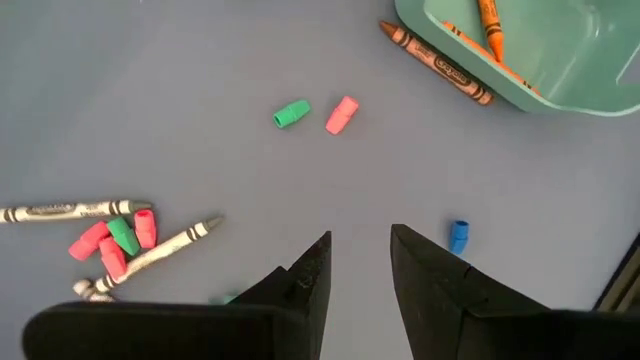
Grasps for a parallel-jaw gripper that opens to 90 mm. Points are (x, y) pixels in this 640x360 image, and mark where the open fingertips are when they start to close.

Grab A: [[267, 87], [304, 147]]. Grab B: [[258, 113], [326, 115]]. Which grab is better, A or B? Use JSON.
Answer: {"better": "A", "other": "slips"}

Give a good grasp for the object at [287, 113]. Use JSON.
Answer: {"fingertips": [[278, 93], [306, 135]]}

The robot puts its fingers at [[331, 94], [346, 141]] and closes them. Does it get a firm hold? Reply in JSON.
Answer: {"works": false, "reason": "slips"}

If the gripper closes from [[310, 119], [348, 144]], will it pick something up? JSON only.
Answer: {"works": false, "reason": "slips"}

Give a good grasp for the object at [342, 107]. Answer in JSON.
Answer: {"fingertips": [[319, 99], [361, 131]]}

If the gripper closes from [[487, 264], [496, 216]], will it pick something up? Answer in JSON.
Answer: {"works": false, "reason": "misses"}

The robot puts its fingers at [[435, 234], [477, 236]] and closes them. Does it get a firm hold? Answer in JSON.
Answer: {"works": true}

